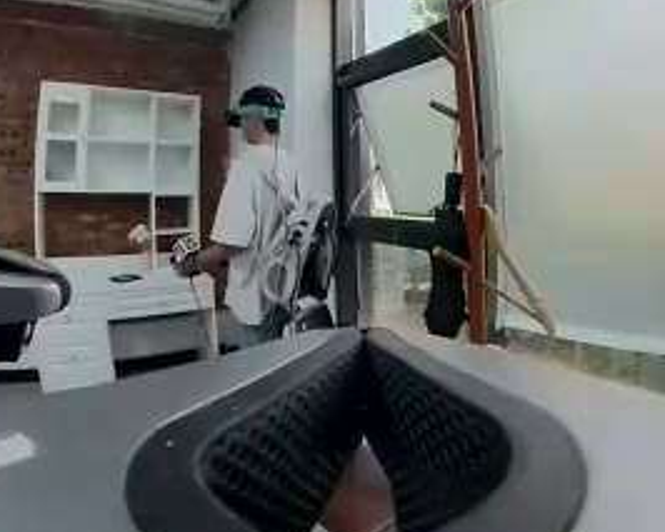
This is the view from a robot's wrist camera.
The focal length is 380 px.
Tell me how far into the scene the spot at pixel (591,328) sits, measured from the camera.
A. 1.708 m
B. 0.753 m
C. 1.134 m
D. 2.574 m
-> C. 1.134 m
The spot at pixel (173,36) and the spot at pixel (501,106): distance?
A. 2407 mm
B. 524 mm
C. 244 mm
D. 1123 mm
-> A. 2407 mm
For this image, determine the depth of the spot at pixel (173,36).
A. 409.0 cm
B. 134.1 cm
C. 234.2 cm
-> C. 234.2 cm
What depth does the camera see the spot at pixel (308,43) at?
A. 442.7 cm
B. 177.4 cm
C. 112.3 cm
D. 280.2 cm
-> B. 177.4 cm
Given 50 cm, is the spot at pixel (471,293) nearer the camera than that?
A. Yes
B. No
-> B. No
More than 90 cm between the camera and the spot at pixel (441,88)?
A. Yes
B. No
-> A. Yes
